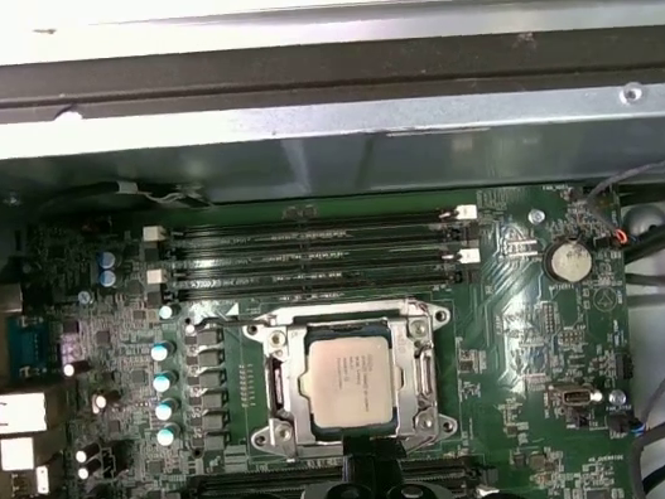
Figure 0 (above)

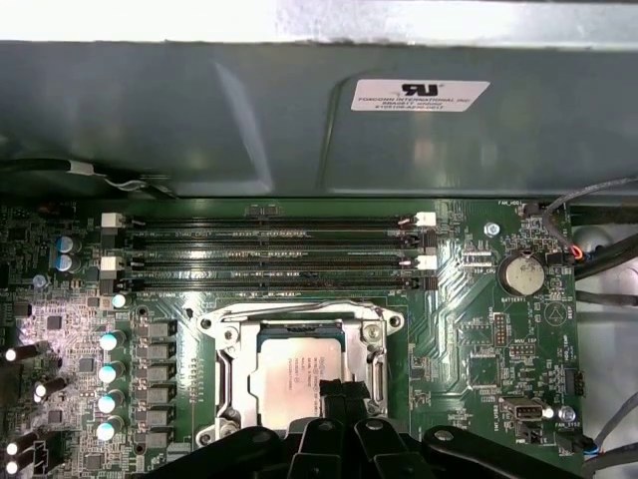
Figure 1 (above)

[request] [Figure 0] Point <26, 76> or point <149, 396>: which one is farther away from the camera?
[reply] Point <149, 396>.
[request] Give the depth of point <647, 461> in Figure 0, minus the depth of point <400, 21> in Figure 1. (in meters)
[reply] 0.204 meters.
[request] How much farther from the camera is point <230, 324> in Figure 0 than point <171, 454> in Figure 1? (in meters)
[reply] 0.056 meters.
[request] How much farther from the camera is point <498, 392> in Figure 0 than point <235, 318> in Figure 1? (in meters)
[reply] 0.052 meters.
